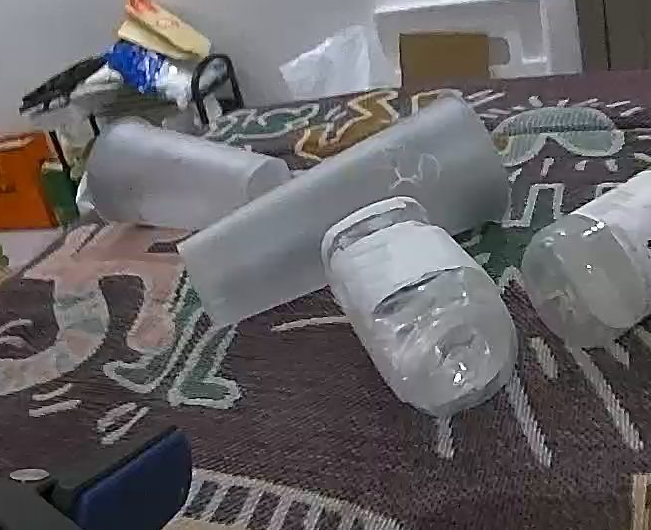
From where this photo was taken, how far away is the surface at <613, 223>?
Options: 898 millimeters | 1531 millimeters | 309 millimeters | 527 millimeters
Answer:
309 millimeters
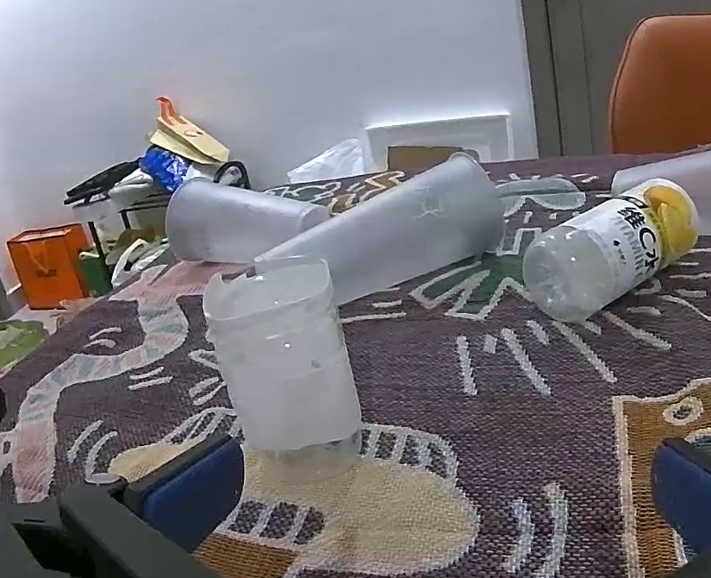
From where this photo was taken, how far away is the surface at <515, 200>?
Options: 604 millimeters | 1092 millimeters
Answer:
604 millimeters
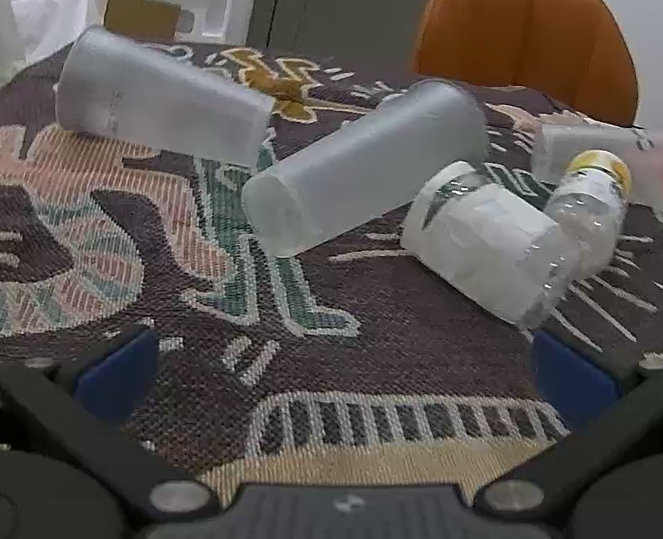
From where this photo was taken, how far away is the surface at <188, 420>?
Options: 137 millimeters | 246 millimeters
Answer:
246 millimeters
